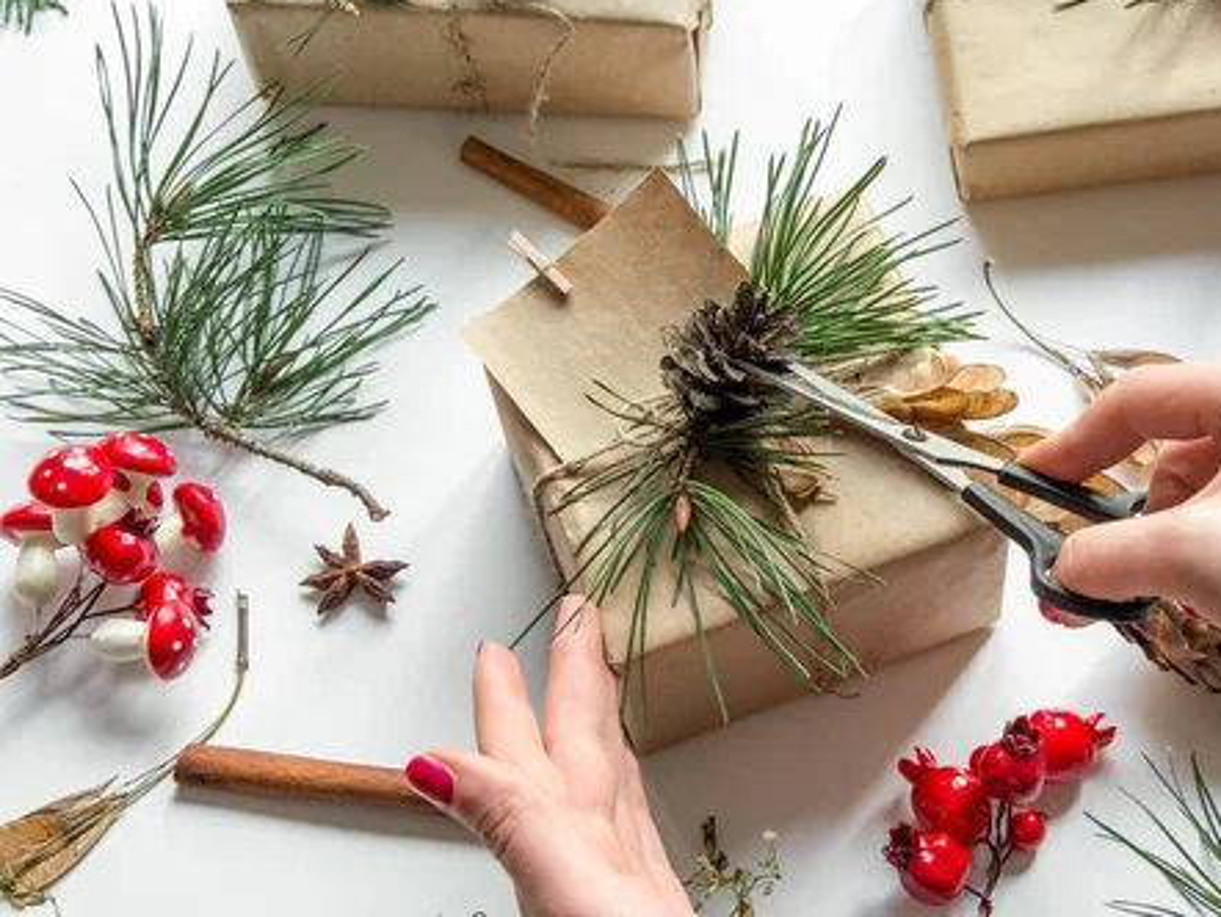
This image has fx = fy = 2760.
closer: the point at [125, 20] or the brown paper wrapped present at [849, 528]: the brown paper wrapped present at [849, 528]
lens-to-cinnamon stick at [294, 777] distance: 773 millimetres
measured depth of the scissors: 714 millimetres
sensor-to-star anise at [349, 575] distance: 797 millimetres
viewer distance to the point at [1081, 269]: 845 millimetres
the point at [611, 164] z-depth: 860 millimetres
